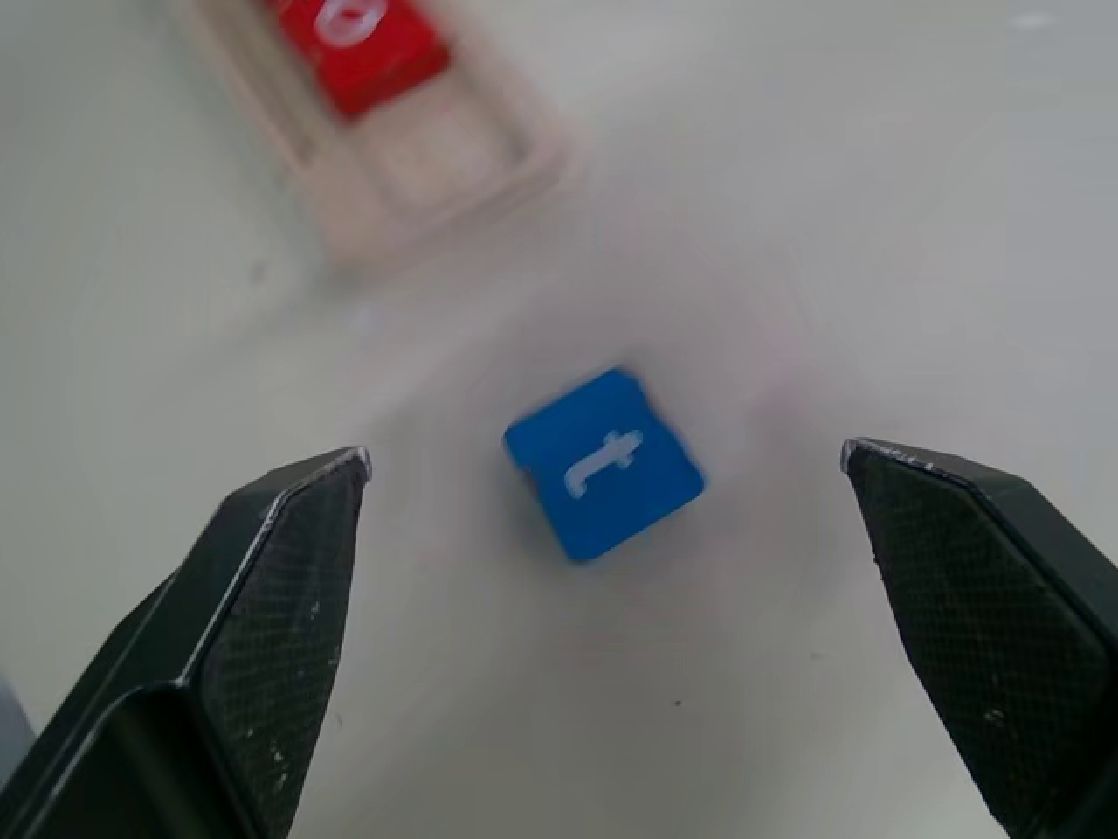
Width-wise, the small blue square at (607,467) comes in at 2.7cm.
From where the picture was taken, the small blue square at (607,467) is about 12.9cm away.
